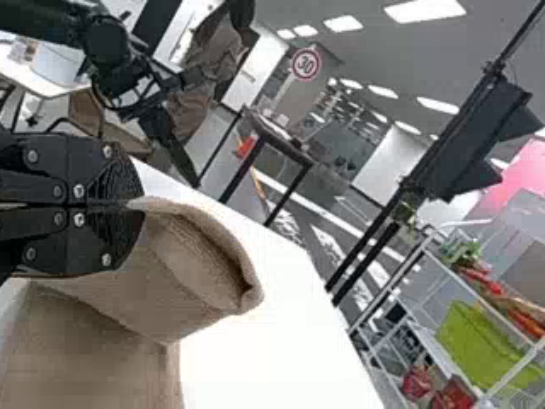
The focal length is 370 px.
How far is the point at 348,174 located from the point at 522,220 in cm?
698.6

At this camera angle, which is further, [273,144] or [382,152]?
[382,152]

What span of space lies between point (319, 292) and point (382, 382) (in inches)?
60.13

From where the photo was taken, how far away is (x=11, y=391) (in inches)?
11.51

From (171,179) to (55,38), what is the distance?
0.401 meters

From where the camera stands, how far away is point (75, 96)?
201.2 cm

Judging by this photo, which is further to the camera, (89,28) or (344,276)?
(344,276)

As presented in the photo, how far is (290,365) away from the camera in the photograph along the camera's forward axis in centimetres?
55.6

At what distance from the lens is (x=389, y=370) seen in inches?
90.88

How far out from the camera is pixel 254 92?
350.93 inches

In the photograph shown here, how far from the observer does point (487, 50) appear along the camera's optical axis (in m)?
4.245

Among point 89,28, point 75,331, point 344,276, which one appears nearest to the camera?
point 75,331

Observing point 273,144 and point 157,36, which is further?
point 157,36

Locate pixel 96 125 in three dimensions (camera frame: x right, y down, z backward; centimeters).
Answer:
(-100.2, -45.0, -207.6)

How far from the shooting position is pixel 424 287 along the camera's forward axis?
7.872 feet

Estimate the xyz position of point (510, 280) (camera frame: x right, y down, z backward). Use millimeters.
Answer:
(1425, 455, -2220)

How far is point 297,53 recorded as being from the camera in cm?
583.8

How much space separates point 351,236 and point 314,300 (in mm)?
5432

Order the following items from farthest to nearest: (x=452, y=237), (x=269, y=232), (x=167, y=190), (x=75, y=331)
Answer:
1. (x=452, y=237)
2. (x=269, y=232)
3. (x=167, y=190)
4. (x=75, y=331)

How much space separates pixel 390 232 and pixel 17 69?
89.12 inches

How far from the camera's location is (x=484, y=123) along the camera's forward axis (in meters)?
2.053

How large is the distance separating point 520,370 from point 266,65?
27.475 feet

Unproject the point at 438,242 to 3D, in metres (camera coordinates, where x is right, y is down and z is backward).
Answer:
(0.864, 0.200, -1.932)
